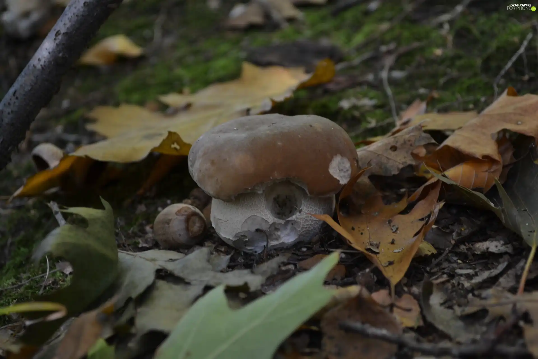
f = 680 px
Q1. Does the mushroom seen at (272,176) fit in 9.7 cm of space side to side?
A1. Yes

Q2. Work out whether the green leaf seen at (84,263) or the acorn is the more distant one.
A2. The acorn

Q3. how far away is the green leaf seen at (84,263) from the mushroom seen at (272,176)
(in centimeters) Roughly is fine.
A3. 6 cm

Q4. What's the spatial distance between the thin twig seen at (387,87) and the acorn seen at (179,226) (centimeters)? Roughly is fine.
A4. 15 cm

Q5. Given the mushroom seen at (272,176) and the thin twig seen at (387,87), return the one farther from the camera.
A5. The thin twig

